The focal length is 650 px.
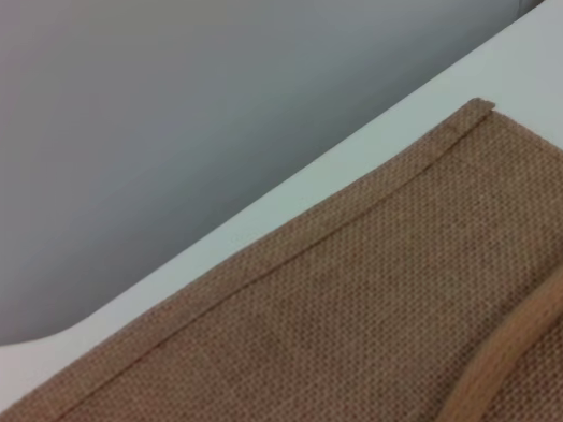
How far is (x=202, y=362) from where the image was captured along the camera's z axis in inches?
8.84

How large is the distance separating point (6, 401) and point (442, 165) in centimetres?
19.0

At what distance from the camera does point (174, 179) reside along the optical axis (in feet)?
1.000

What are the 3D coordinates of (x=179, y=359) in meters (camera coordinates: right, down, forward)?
(-0.035, 0.051, 0.227)

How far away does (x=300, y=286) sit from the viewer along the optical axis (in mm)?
237

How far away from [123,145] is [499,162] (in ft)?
0.503

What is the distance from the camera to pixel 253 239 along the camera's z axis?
0.888ft

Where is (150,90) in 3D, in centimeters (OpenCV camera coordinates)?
(-5.3, -4.9, 27.0)

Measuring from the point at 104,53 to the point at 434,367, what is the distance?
164 mm

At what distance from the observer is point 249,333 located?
0.750ft

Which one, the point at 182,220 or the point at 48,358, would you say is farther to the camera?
the point at 182,220

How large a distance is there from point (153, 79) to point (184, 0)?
0.111 ft

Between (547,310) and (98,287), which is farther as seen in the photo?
(98,287)

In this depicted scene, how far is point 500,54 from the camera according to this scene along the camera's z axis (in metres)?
0.319

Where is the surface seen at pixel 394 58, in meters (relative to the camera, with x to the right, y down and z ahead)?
(0.060, -0.081, 0.349)

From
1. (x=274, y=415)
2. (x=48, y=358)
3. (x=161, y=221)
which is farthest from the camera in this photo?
(x=161, y=221)

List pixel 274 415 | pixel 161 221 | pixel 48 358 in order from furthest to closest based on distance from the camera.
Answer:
pixel 161 221 > pixel 48 358 > pixel 274 415

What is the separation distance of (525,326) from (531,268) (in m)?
0.024

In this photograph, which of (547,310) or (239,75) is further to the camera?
(239,75)

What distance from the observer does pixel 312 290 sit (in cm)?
23.6

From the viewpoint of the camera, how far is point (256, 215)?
28.1 centimetres

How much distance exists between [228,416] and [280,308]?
0.042 m

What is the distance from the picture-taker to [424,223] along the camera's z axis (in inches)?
9.68
